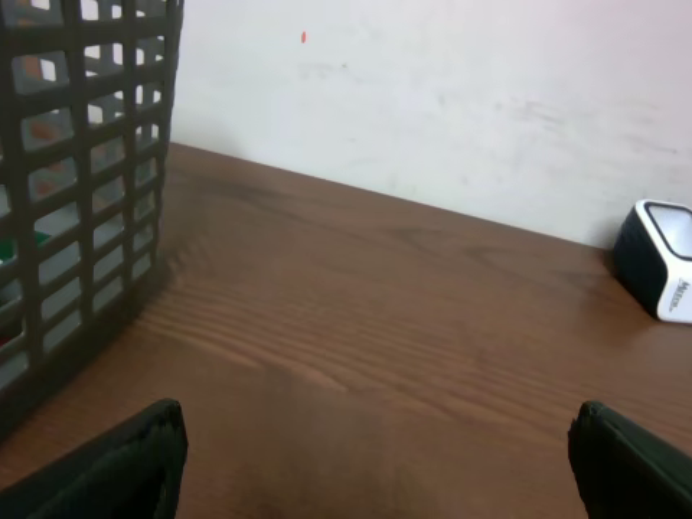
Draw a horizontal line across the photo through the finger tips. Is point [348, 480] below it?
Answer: yes
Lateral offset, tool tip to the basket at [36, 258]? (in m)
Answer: left by 0.150
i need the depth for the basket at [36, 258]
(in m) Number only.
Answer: 0.206
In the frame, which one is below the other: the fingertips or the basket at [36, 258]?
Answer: the fingertips
